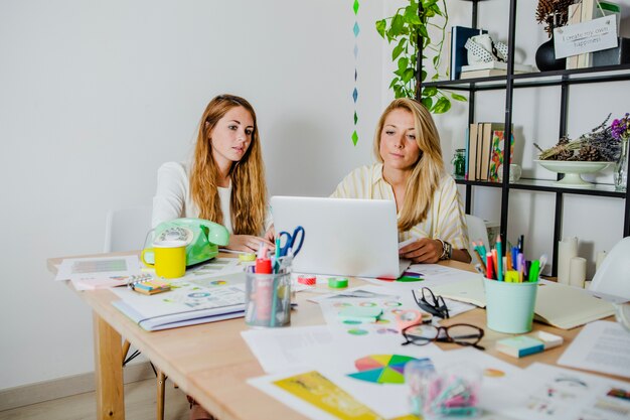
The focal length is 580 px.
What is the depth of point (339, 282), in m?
1.373
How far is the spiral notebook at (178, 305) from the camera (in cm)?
119.5
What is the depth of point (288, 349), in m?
0.988
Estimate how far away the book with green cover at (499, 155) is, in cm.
266.6
